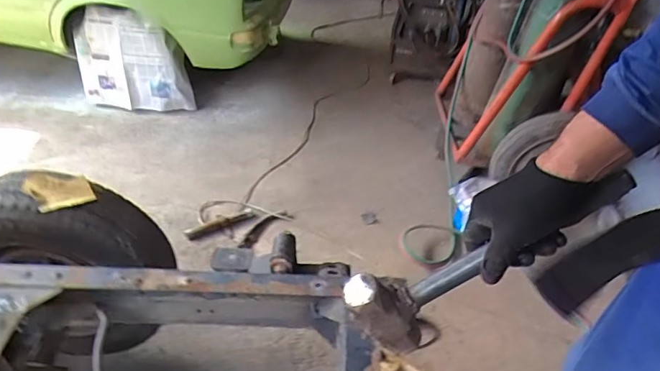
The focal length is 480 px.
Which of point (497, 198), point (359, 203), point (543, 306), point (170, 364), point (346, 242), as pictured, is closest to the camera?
point (497, 198)

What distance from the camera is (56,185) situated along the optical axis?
105.1 centimetres

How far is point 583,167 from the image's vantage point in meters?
0.483

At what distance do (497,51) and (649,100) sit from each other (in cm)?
226.8

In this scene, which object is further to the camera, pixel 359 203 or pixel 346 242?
pixel 359 203

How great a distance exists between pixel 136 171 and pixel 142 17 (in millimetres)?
695

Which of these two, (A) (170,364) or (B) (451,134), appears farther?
(B) (451,134)

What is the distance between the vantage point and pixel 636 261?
0.834ft

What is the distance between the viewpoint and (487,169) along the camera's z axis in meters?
2.287

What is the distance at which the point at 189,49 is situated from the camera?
8.063 ft

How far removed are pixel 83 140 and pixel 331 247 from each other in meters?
1.355

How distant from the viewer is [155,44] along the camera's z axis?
2306 millimetres

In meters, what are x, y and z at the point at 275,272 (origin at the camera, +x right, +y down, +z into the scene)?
(-0.103, 0.163, 0.895)

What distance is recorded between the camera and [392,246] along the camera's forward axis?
2119 mm

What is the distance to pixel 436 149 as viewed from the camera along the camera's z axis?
2.882m

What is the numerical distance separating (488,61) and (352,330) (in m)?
2.206

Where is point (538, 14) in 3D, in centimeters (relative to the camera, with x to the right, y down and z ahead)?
(93.4, -76.3, 214.4)

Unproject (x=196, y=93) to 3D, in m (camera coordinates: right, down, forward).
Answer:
(-0.755, -0.522, 2.692)

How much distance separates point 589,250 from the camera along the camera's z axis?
0.810 feet

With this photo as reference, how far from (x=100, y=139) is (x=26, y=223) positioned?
1.488m

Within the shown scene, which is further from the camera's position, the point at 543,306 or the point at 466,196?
the point at 466,196

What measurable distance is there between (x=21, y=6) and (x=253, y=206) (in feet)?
4.094

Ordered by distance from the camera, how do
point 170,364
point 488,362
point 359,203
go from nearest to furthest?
point 170,364 < point 488,362 < point 359,203
